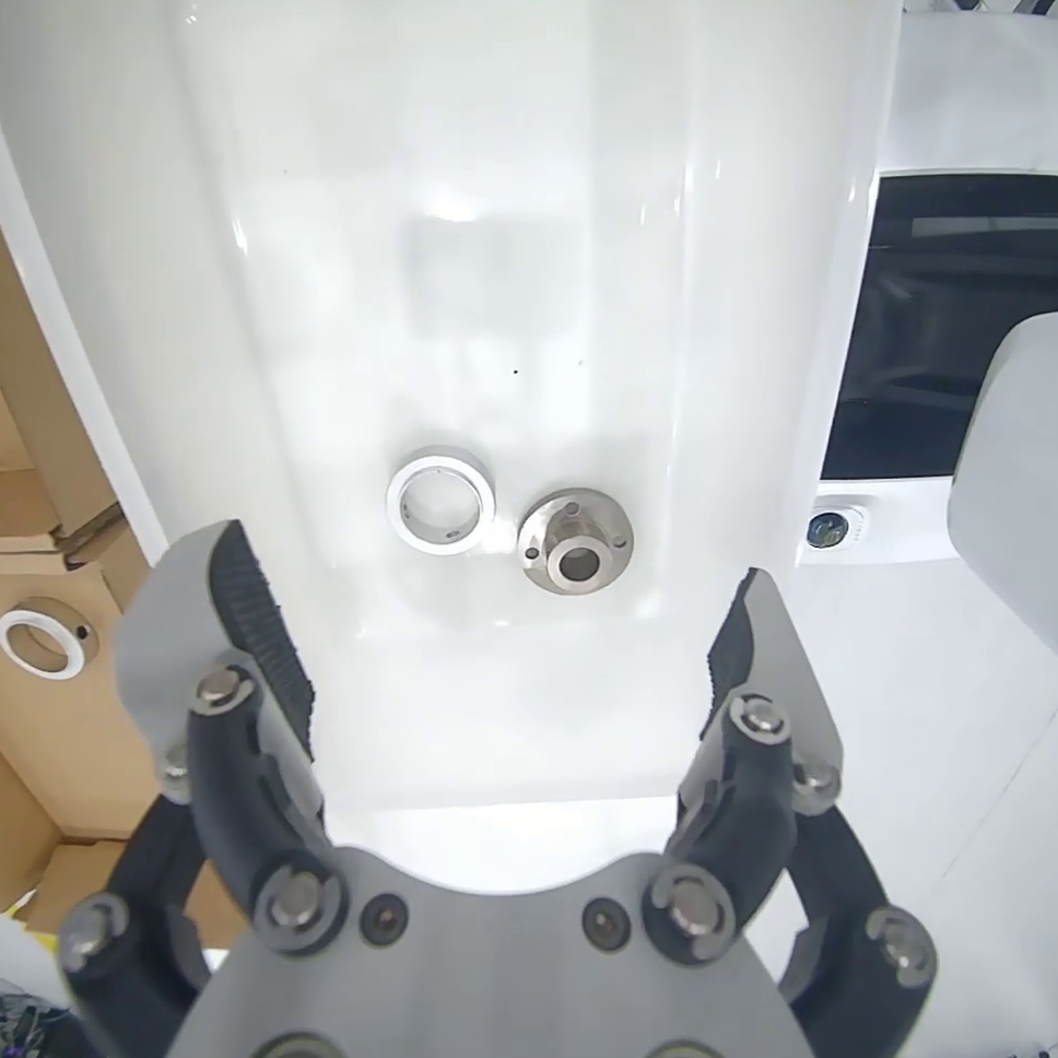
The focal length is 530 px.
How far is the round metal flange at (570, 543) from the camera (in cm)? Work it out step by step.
Real size ≈ 5.4 cm
Edges: (520, 560), (629, 524)
Apparent size = √((629 - 520)² + (560 - 524)²) = 115 px
Depth = focal length × real size / apparent size = 530 × 5.4 / 115 = 24.9 cm
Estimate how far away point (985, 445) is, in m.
0.255
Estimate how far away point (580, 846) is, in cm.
40.1
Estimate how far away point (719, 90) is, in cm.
16.9
